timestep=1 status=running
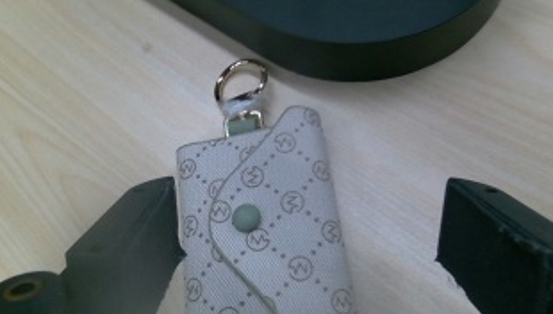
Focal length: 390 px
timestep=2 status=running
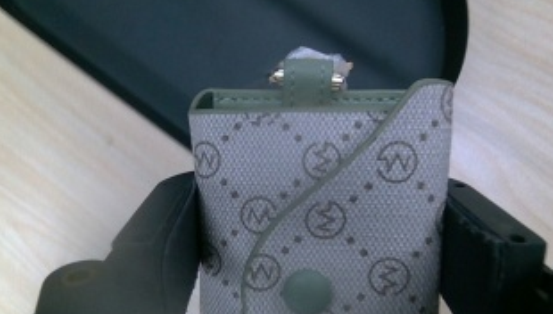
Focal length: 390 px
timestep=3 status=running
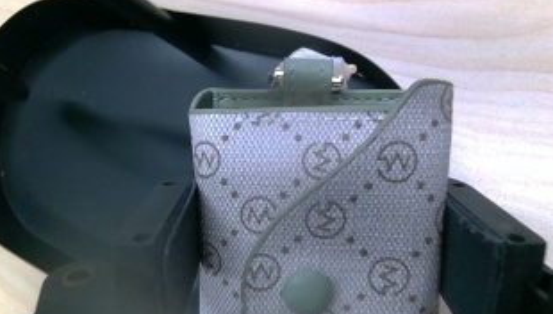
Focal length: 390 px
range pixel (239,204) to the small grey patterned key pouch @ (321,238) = 1.7 centimetres
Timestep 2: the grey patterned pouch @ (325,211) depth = 7.1 centimetres
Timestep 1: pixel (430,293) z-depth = 14.7 centimetres
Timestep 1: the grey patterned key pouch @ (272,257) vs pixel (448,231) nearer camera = pixel (448,231)
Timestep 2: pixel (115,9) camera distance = 22.7 centimetres
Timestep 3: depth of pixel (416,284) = 7.4 centimetres
